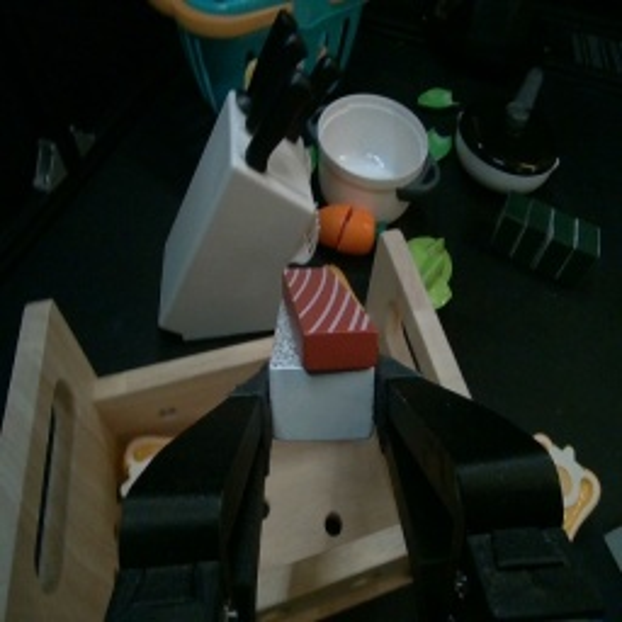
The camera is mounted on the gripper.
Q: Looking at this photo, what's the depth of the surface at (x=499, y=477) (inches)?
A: around 2.9 in
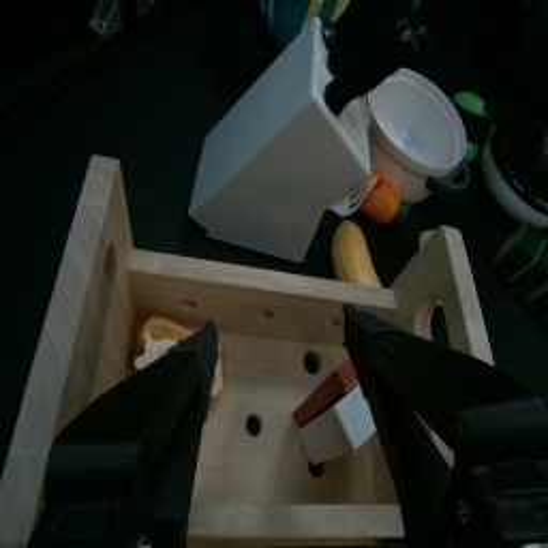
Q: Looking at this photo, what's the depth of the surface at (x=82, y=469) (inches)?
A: around 2.7 in
